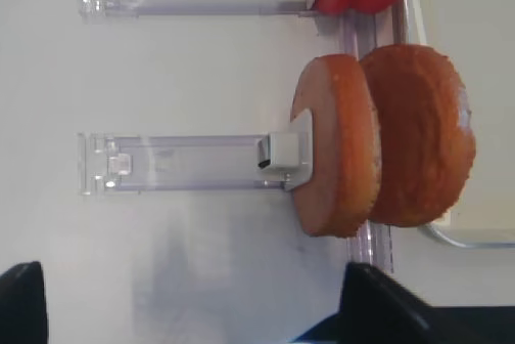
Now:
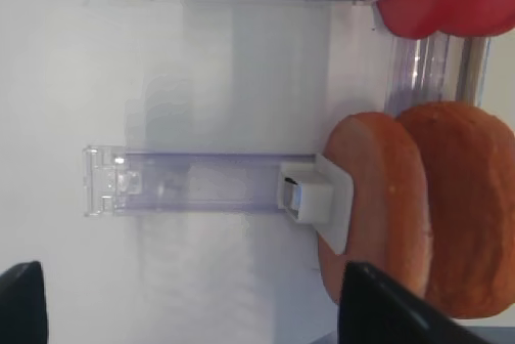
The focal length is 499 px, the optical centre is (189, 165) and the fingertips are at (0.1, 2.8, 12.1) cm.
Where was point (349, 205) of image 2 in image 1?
[311, 135]
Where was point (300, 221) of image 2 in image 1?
[272, 166]
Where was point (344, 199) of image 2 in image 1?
[306, 133]
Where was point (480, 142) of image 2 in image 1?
[415, 64]
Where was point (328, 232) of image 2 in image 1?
[298, 174]
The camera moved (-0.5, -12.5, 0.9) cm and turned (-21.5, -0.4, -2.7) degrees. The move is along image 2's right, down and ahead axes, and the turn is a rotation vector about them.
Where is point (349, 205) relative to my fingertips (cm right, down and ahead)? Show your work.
Same point in image 1: (311, 135)
Lens distortion: small
With the camera's turn undone = (311, 135) rotated by (21.5, 0.4, 2.7) degrees = (333, -60)
Parallax in y = -60 − 205 = -265 px
Pixels from centre = -60 − 165 = -225 px
Depth = (focal length × move down − pixels from centre × move ahead) ÷ parallax = (499 × (-12.5) − (-225) × 0.9) ÷ (-265) = (-6237.5 − (-202.5)) ÷ (-265) = -6035 ÷ (-265) = 22.8 cm
Right of the camera = (x − centre x) × depth ÷ focal length = (349 − 189) × 22.8 ÷ 499 = 7.3 cm
Down from the camera = (y − centre y) × depth ÷ focal length = (205 − 165) × 22.8 ÷ 499 = 1.8 cm
From the fingertips = (right, down, depth) − fingertips = (7.3, 1.8, 22.8) − (0.1, 2.8, 12.1) = (7.2, -1.0, 10.7) cm
Between the fingers? no
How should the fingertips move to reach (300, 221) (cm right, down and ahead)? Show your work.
Same point in image 1: (272, 166)
Lens distortion: small
With the camera's turn undone = (272, 166) rotated by (21.5, 0.4, 2.7) degrees = (286, -26)
Parallax in y = -26 − 221 = -247 px
Pixels from centre = -26 − 165 = -191 px
Depth = (focal length × move down − pixels from centre × move ahead) ÷ parallax = (499 × (-12.5) − (-191) × 0.9) ÷ (-247) = (-6237.5 − (-171.9)) ÷ (-247) = -6065.6 ÷ (-247) = 24.6 cm
Right of the camera = (x − centre x) × depth ÷ focal length = (300 − 189) × 24.6 ÷ 499 = 5.5 cm
Down from the camera = (y − centre y) × depth ÷ focal length = (221 − 165) × 24.6 ÷ 499 = 2.8 cm
From the fingertips = (right, down, depth) − fingertips = (5.5, 2.8, 24.6) − (0.1, 2.8, 12.1) = (5.4, 0.0, 12.5) cm
Between the fingers? no
